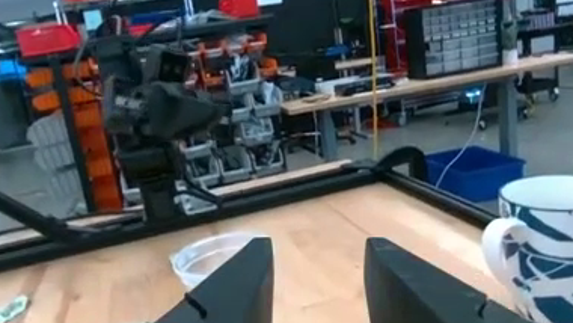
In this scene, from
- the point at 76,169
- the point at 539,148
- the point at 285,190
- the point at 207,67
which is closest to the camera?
the point at 285,190

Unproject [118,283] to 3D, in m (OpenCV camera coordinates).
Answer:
(-0.206, 0.148, 0.585)

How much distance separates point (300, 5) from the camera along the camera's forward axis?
164.50 inches

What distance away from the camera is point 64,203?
7.889 ft

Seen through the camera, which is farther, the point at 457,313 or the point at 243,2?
the point at 243,2

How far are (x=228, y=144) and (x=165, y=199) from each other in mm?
1542

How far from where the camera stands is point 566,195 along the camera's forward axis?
0.39m

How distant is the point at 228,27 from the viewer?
7.128ft

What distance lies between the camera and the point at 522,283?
39.7 centimetres

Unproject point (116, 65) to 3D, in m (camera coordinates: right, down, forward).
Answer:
(-0.204, -0.114, 0.580)

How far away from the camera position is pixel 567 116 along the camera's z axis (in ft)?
13.70

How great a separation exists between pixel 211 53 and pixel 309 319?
1.85 meters

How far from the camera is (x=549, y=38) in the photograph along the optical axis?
3.81 meters

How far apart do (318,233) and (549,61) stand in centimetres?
239.8

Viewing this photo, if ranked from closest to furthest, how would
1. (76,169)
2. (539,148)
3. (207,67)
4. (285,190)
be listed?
1. (285,190)
2. (207,67)
3. (76,169)
4. (539,148)

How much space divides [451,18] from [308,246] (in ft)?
6.85

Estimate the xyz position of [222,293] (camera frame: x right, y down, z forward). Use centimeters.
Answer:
(-1.0, 2.1, 7.6)

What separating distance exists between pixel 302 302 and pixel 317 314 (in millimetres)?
29

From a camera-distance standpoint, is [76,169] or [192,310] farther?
[76,169]

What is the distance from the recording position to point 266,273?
0.286 ft

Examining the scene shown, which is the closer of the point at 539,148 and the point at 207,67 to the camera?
the point at 207,67

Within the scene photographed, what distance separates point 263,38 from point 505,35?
4.037 feet

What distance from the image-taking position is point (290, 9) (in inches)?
163.69
